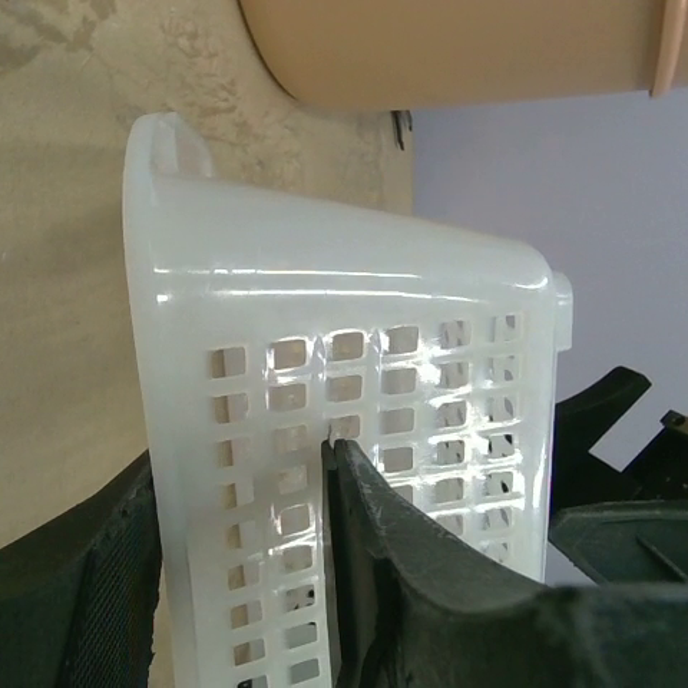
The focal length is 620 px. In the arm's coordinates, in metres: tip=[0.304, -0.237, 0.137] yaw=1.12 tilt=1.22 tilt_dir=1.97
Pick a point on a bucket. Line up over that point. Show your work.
Bucket: at (356, 53)
Going straight down, the gripper lands at: (255, 454)
Gap right in the picture ≈ 0.227 m
Gap up in the picture ≈ 0.193 m
Picture right, in the arm's axes = (cos(yaw), sin(yaw)) = (cos(1.12), sin(1.12)) = (0.436, 0.900)
Picture up, in the arm's axes = (-sin(yaw), cos(yaw)) = (-0.900, 0.436)
Move = gap right · picture right + gap up · picture up = 0.227 · (0.436, 0.900) + 0.193 · (-0.900, 0.436) = (-0.075, 0.288) m
Goal = tip + move = (0.304, -0.237) + (-0.075, 0.288) = (0.229, 0.051) m
Distance to move = √((-0.075)² + 0.288²) = 0.298 m
Lined up before the move (within 0.02 m)? 0.298 ≥ 0.02, so no
